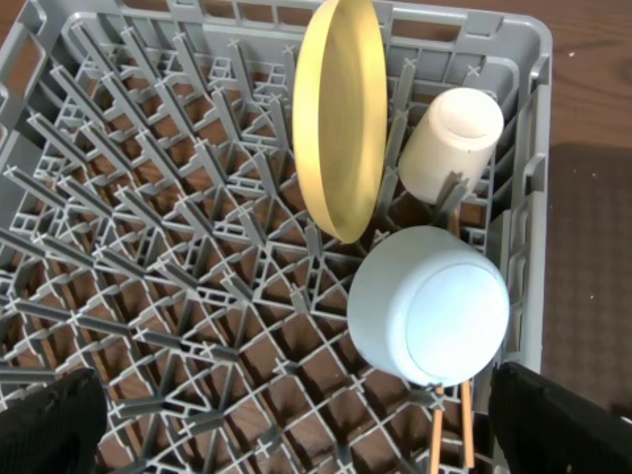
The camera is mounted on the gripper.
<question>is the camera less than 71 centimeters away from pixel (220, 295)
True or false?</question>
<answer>True.</answer>
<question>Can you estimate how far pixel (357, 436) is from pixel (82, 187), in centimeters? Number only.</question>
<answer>32.6</answer>
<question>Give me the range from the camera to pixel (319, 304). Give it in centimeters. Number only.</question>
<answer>38.7</answer>
